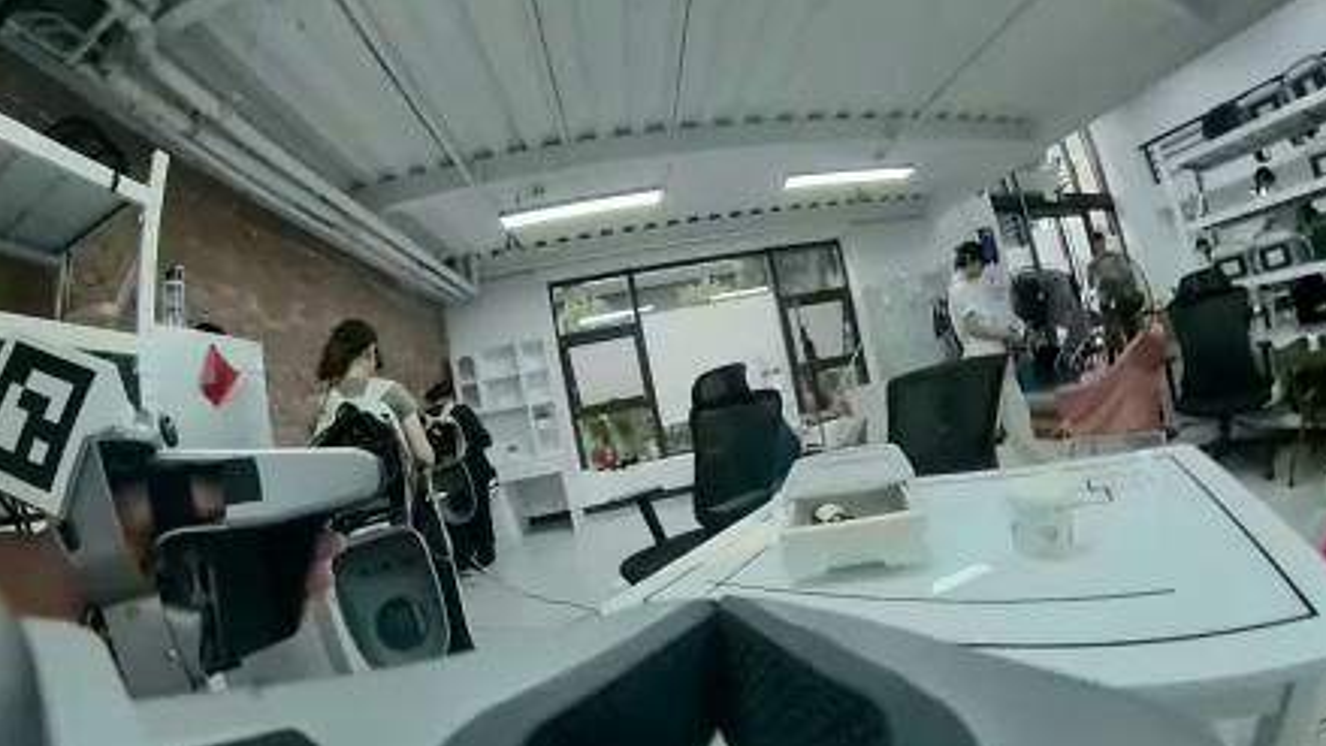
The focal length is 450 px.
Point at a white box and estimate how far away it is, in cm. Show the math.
Location: (868, 478)
Opposite edges: (784, 519), (916, 501)
Span in the image = √((916 − 784)² + (519 − 501)²) = 133 px
Actual span ≈ 19.6 cm
Depth = focal length × actual span / span in the image = 450 × 19.6 / 133 = 66.3 cm
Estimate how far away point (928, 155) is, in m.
3.686
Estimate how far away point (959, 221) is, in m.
4.619
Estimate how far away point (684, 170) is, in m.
3.514
